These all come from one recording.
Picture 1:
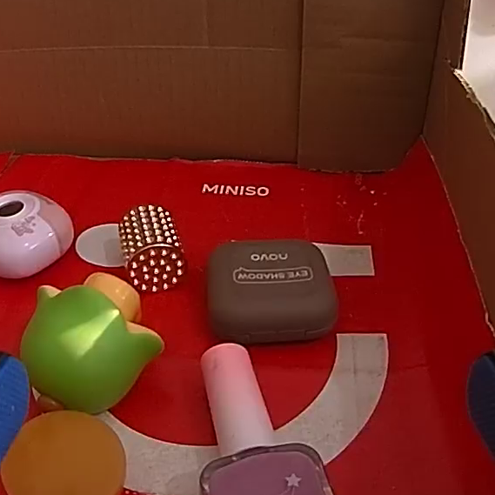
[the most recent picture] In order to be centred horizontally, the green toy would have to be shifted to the right.
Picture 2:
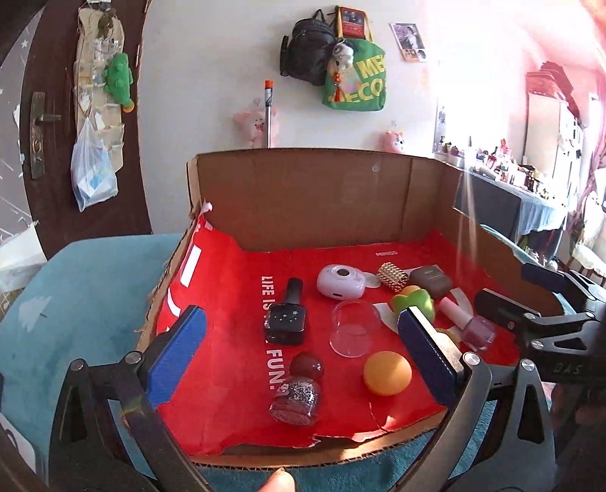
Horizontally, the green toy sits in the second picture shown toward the right.
